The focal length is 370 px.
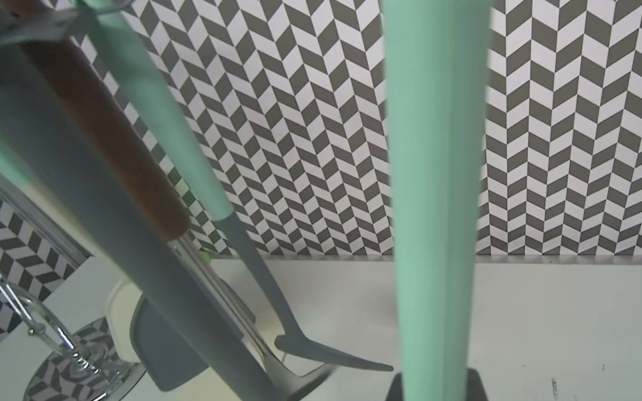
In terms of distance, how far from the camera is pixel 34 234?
0.746 meters

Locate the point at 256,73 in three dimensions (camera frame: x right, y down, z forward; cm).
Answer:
(-7.1, -14.1, 45.2)

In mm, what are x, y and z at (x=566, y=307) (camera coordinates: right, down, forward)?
(306, 126, 412)

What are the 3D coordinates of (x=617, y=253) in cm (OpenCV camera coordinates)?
(40.4, 7.0, 43.4)

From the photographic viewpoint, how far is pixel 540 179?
40.1 cm

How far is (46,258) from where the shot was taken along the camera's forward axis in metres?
0.765

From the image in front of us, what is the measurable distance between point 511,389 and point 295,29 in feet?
1.414

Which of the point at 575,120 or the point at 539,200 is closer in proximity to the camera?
the point at 575,120

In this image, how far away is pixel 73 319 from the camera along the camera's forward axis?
672 millimetres

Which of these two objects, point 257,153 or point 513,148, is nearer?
point 513,148

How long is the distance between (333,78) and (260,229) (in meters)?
0.296

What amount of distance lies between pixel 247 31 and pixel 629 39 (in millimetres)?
389

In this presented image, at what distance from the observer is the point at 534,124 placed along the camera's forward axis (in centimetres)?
36.1

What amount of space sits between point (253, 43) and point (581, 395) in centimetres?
50.2

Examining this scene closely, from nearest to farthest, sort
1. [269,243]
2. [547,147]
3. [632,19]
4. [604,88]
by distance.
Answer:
[632,19]
[604,88]
[547,147]
[269,243]

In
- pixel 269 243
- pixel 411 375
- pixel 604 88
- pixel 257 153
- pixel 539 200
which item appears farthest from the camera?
pixel 269 243

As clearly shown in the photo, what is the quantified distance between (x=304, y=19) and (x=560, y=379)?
0.453 meters

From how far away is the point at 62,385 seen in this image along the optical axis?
556 mm

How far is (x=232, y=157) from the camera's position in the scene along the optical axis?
1.818 feet

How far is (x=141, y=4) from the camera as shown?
450 millimetres

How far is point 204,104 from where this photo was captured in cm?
51.0

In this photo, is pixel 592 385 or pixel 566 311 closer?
pixel 592 385

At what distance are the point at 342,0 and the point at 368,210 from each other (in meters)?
0.268
